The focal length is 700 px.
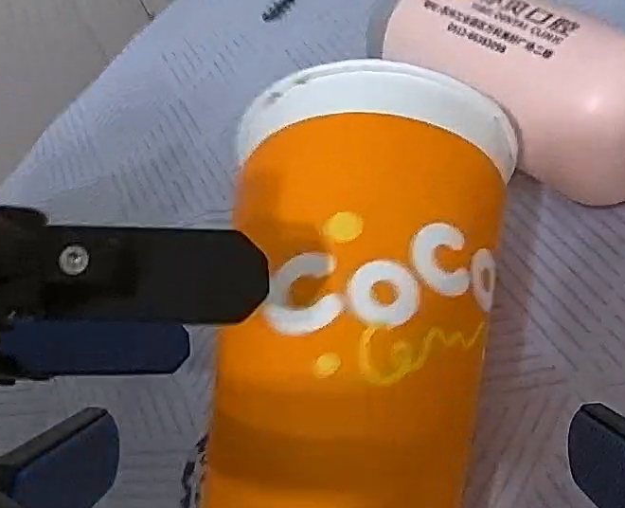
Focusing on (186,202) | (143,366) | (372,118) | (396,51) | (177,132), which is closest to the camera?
(372,118)

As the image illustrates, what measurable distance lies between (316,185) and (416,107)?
3.1 centimetres

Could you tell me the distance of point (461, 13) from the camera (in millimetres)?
233

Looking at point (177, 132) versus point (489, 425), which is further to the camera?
point (177, 132)

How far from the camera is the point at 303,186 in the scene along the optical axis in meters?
0.165

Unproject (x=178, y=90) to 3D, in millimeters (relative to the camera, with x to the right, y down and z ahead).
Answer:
(-75, -91, 380)

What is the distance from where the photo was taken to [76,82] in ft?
4.500

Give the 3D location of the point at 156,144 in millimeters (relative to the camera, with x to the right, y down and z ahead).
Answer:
(-80, -56, 351)

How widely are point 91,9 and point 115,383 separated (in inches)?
50.82

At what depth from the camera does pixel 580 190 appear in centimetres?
22.2

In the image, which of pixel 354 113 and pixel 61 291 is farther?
pixel 354 113

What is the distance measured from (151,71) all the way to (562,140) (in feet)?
0.896

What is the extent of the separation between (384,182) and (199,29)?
0.302 m

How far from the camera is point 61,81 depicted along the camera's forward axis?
4.390ft

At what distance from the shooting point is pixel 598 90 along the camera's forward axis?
198 millimetres

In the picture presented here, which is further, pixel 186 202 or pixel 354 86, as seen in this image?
pixel 186 202

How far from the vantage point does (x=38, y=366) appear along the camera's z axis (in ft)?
0.669

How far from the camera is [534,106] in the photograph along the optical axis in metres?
0.214

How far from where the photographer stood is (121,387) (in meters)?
0.256

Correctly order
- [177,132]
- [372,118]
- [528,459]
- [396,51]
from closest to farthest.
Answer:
[372,118], [528,459], [396,51], [177,132]

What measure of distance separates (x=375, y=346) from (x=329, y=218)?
0.101 ft

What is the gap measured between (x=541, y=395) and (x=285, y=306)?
0.091 metres

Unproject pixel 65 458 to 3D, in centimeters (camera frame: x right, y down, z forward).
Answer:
(-4.1, 3.4, 10.9)
